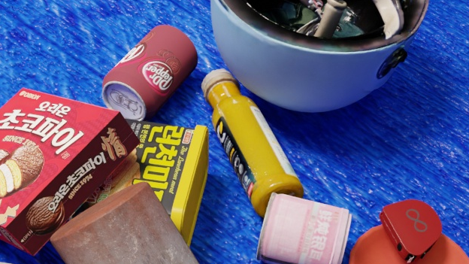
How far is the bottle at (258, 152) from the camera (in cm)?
71.9
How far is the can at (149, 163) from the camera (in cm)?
64.6
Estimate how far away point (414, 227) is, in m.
0.64
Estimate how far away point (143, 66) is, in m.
0.72
